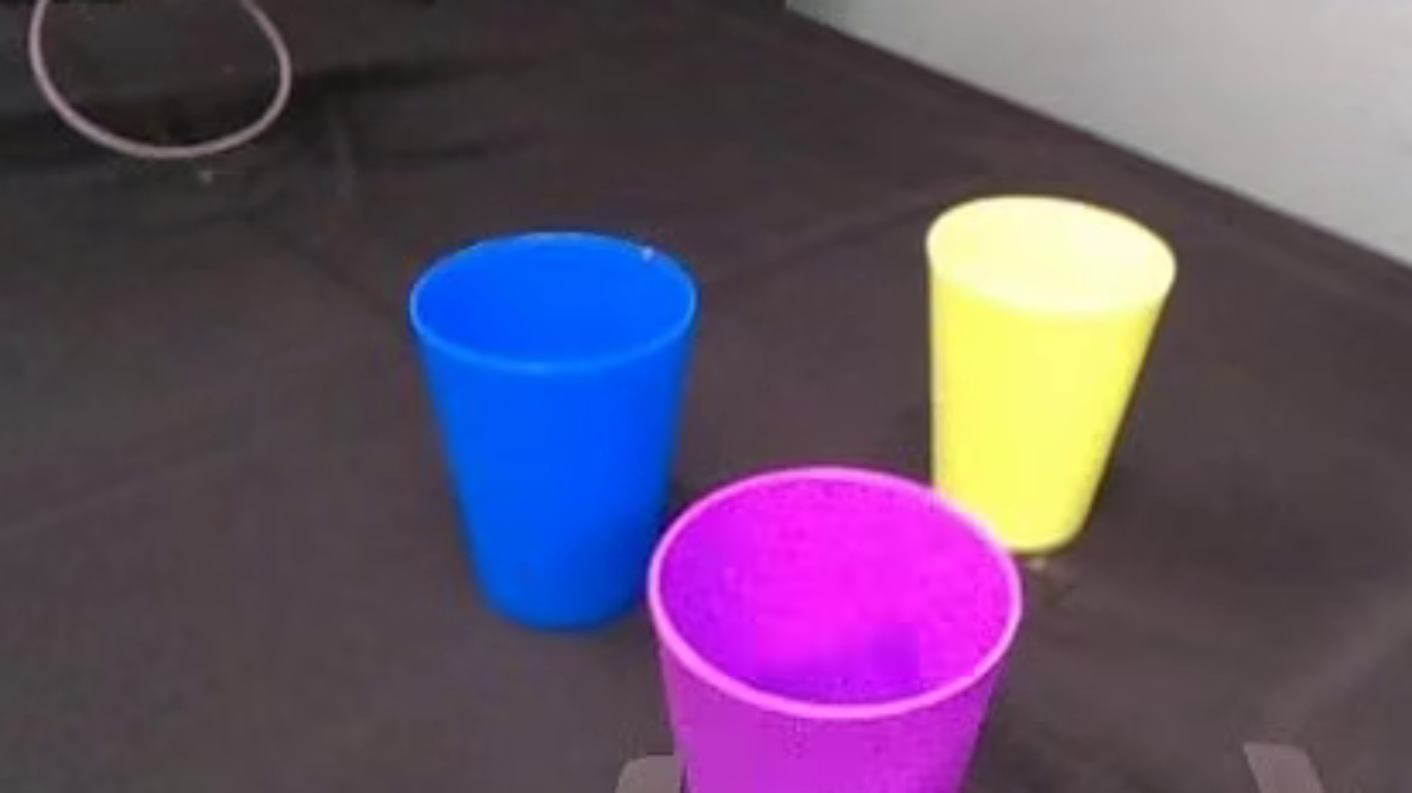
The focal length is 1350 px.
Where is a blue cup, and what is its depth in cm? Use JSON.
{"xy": [548, 333], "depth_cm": 34.0}
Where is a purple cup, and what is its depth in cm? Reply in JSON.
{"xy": [839, 613], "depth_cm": 26.8}
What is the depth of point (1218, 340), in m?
0.486
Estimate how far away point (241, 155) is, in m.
0.550
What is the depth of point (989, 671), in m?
0.211
